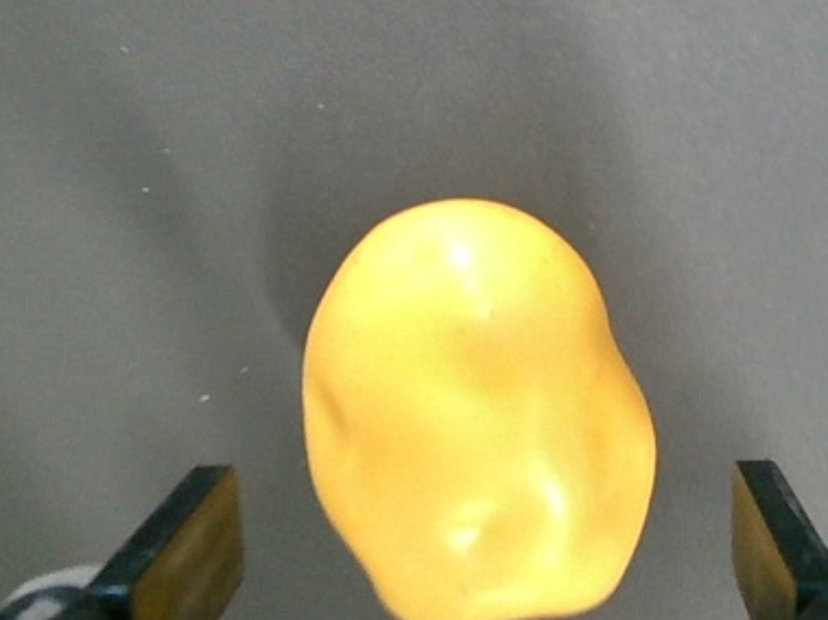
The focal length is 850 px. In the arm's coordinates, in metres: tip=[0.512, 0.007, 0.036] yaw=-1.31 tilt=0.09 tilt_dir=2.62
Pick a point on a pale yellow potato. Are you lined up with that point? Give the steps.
Pale yellow potato: at (479, 418)
Spot straight below the gripper: (488, 519)
Offset right in the image ~ 0.000 m
Offset up in the image ~ 0.025 m
Image right, in the arm's axes = (cos(yaw), sin(yaw)) = (cos(-1.31), sin(-1.31)) = (0.258, -0.966)
Image up, in the arm's axes = (-sin(yaw), cos(yaw)) = (0.966, 0.258)
Move = offset right * image right + offset up * image up = 0.000 * (0.258, -0.966) + 0.025 * (0.966, 0.258) = (0.024, 0.006) m
Goal = tip + move = (0.512, 0.007) + (0.024, 0.006) = (0.536, 0.013) m
Length of the move = sqrt(0.024**2 + 0.006**2) = 0.025 m
Lined up (within 0.02 m)? 0.025 >= 0.02, so no
